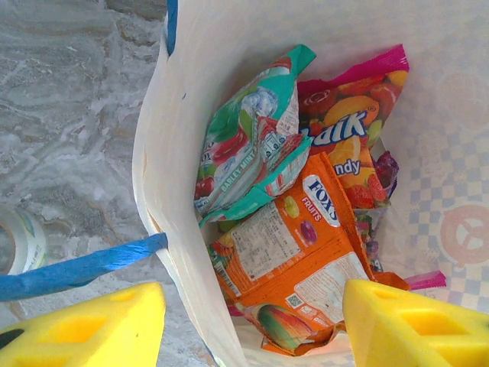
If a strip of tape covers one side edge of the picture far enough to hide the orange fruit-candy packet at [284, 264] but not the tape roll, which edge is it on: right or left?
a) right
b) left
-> a
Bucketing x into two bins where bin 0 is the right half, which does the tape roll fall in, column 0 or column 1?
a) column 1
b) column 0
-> a
